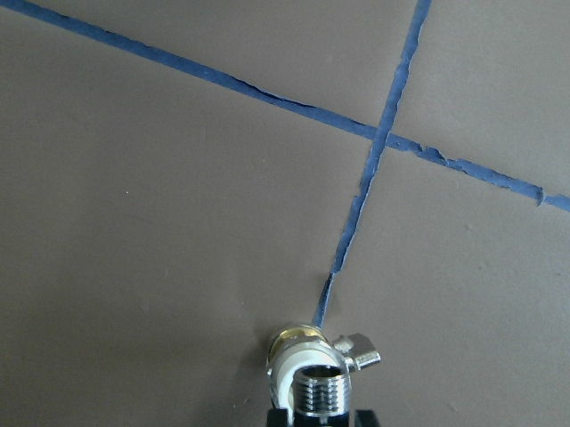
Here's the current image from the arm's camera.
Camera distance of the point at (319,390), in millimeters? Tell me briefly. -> 160 millimetres.
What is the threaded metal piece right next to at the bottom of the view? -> A pale, round fitting
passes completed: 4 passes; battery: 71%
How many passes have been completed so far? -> 4 passes
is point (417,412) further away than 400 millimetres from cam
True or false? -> False
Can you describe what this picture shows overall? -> It shows a plain grey-brown surface with two blue lines crossing each other, a bit ragged at the edges. Near the bottom there is a shiny metal fitting with a threaded end and a small piece sticking out to one side.
